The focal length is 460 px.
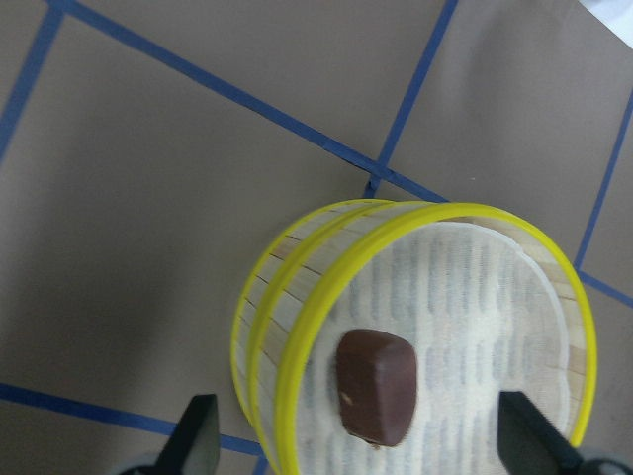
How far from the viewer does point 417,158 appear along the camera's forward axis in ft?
1.25

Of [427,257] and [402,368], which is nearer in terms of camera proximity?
[402,368]

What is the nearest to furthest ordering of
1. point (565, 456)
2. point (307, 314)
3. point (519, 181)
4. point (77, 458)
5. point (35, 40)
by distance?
point (565, 456)
point (307, 314)
point (35, 40)
point (77, 458)
point (519, 181)

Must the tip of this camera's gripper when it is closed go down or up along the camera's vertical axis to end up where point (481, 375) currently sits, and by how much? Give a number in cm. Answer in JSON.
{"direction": "down", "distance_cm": 3.7}

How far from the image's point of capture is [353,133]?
359 millimetres

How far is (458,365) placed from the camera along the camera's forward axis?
0.31 m

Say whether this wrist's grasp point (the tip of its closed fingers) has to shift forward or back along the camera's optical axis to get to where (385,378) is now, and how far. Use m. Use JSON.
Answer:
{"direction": "forward", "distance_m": 0.086}

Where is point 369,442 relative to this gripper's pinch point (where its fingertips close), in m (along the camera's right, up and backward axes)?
(0.016, -0.060, -0.103)

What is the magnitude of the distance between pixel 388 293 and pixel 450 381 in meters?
0.08

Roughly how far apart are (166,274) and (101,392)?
0.293 feet

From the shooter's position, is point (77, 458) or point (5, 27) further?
point (77, 458)

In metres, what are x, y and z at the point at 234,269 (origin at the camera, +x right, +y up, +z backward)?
(-0.063, -0.024, -0.334)

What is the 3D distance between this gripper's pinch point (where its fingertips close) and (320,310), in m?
0.07

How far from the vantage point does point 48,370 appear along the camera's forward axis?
29.6 centimetres

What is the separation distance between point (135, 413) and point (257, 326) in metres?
0.12

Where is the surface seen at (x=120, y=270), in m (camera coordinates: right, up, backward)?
(-0.135, -0.023, -0.307)

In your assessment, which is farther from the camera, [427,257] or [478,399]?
[478,399]

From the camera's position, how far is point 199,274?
0.33 meters

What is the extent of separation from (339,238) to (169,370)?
16.2 cm

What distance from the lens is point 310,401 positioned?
26.4 cm

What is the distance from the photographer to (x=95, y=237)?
0.984ft

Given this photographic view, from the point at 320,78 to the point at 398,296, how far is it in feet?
0.57

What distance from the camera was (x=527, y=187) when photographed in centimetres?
42.6

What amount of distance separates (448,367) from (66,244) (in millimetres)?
262

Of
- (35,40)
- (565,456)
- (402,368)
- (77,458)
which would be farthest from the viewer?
(77,458)

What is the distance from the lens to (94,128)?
0.966 feet

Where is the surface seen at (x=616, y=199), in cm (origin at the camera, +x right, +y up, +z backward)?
(30.5, 3.8, -46.9)
